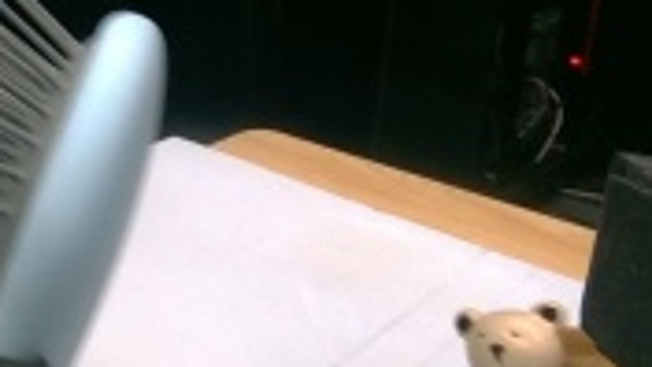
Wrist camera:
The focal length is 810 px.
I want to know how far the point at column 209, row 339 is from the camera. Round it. 41 centimetres from the camera.
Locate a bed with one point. This photo doesn't show any bed.
